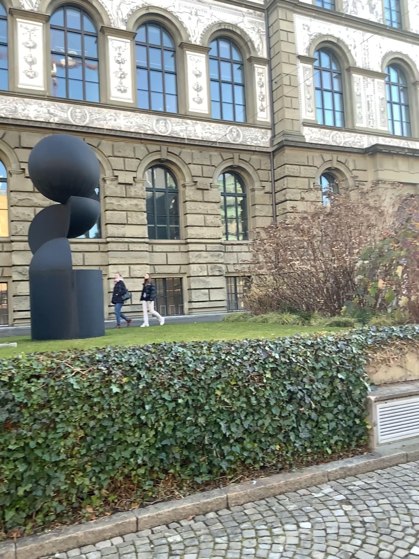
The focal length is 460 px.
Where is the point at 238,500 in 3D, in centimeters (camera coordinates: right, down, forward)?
(23, 177, 363)

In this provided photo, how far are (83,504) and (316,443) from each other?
7.10 feet

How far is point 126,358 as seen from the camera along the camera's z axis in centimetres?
385

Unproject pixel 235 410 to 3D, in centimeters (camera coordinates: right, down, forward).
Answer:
(24, 121, 410)

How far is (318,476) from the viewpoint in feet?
13.3

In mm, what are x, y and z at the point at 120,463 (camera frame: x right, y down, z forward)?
(-686, 1467, 3590)

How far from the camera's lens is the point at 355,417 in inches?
182

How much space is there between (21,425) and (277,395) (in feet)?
7.23

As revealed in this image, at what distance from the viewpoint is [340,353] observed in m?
4.69

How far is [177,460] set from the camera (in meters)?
3.80

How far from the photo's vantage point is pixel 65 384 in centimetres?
352

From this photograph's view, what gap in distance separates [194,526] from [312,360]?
6.40 ft

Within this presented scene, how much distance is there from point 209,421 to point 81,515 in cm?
121

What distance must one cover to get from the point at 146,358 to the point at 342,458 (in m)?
2.11

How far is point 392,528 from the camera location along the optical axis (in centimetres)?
319

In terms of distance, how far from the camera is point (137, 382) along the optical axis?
3770 mm

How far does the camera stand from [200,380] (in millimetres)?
4035
